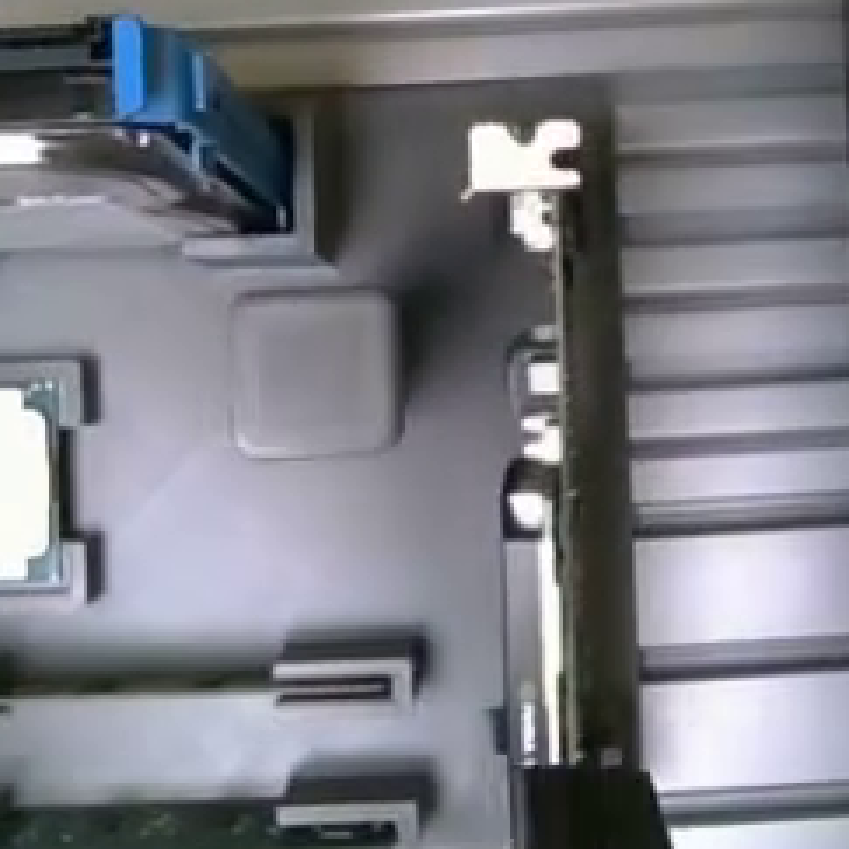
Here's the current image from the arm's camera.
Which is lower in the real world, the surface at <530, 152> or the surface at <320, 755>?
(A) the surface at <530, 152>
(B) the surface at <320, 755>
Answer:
B
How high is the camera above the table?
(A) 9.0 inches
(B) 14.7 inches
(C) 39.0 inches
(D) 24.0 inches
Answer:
B
